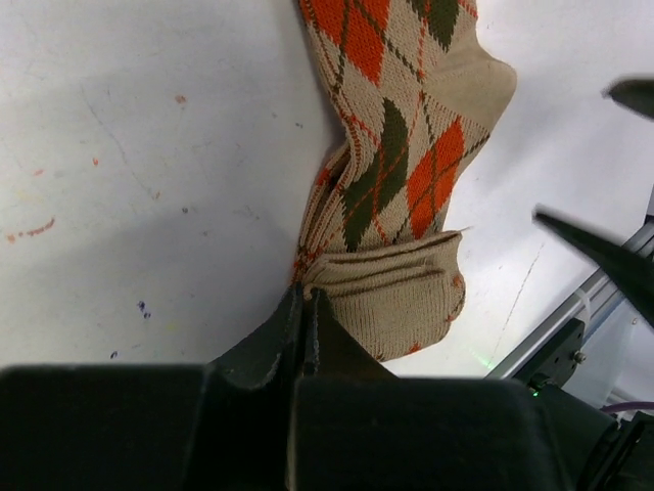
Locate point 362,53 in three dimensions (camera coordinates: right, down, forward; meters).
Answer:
(0.012, -0.065, 0.133)

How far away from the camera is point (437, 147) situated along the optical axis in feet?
0.530

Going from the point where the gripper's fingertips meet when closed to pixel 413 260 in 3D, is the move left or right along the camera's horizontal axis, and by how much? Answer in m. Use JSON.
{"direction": "right", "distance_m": 0.043}

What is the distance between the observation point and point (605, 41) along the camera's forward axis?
0.244m

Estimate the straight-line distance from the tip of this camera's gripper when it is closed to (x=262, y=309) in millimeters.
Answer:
18

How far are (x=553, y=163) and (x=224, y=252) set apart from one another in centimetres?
22.3

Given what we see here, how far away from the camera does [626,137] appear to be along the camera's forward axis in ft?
1.038

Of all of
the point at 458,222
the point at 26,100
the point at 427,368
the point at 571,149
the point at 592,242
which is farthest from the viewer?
the point at 571,149

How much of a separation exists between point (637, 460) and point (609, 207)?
19.9 cm

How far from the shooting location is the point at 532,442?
0.031m

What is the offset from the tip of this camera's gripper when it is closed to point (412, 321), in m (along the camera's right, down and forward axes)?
(0.042, 0.013, 0.016)

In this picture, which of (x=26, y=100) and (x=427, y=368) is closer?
(x=26, y=100)

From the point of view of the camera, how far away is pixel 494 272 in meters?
0.250

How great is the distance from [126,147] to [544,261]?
287mm

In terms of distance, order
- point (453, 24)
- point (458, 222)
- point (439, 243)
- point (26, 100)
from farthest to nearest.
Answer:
point (458, 222)
point (439, 243)
point (453, 24)
point (26, 100)

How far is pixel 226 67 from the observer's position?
11.4 centimetres

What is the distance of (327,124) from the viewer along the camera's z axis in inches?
5.55

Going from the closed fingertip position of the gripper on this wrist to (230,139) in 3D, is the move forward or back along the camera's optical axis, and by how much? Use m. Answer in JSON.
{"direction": "back", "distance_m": 0.027}

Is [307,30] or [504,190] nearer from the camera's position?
[307,30]

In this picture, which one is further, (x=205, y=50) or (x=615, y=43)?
(x=615, y=43)

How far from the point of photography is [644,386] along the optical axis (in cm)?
54.9

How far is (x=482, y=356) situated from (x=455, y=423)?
274 mm

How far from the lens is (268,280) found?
0.482 feet

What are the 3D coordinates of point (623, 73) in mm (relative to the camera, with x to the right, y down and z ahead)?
(207, -121, 274)

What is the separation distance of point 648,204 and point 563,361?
198 mm

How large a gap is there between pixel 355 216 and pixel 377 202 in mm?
11

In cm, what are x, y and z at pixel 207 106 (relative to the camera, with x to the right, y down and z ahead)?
(-3.4, -4.1, 11.5)
